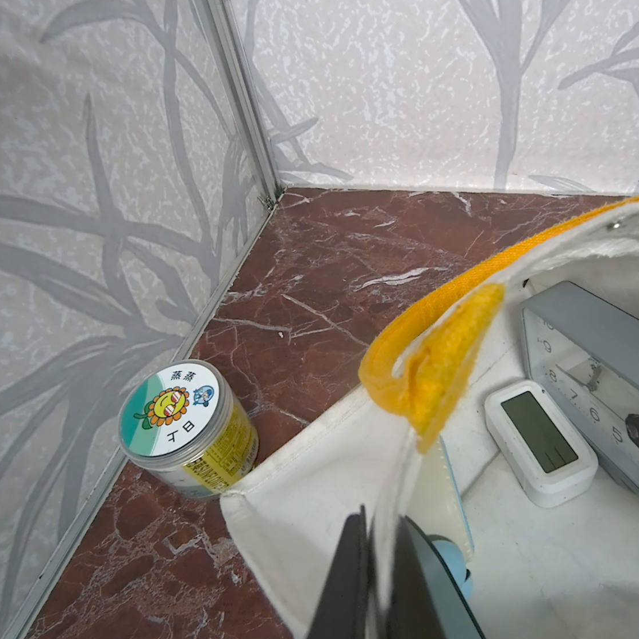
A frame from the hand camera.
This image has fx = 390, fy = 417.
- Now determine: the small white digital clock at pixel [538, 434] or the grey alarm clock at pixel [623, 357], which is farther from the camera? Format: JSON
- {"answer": "small white digital clock"}
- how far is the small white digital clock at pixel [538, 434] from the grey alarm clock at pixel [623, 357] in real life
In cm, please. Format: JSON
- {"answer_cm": 9.5}
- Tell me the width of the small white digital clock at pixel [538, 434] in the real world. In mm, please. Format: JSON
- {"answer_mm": 58}
